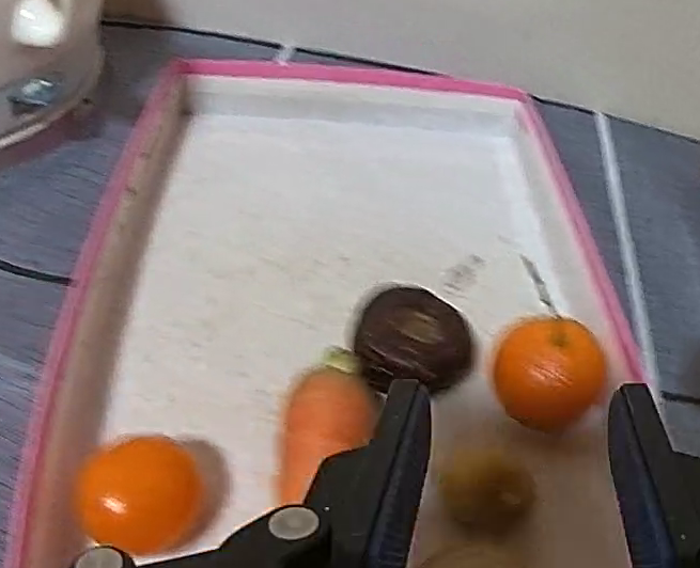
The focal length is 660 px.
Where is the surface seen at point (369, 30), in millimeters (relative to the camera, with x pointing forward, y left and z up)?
(371, -7, 149)

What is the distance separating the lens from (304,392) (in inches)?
7.61

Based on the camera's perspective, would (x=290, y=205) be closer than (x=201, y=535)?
No

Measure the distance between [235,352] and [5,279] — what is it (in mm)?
106

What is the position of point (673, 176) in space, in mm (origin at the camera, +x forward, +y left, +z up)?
(336, -182, 60)

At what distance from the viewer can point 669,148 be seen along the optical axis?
1.172 feet

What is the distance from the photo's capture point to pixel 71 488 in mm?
185

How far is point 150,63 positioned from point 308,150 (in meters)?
0.13

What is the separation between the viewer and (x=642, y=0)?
1.041 feet

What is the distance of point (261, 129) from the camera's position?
1.068ft

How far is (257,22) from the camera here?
1.257 ft

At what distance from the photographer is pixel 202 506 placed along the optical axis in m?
0.19

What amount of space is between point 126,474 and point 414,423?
96mm

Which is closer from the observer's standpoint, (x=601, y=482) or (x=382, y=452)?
(x=382, y=452)

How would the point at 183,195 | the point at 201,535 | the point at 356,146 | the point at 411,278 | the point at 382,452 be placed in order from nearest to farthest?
the point at 382,452, the point at 201,535, the point at 411,278, the point at 183,195, the point at 356,146

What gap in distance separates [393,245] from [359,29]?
164 mm

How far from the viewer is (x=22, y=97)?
0.28 m

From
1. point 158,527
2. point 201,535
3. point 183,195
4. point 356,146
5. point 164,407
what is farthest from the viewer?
point 356,146

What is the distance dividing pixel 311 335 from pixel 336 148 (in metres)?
0.12

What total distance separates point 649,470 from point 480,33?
0.32 meters

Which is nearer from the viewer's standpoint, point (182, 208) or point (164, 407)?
point (164, 407)

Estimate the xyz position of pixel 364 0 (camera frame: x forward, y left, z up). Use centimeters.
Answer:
(35.9, -0.3, 16.3)

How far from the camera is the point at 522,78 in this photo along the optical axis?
0.37 meters
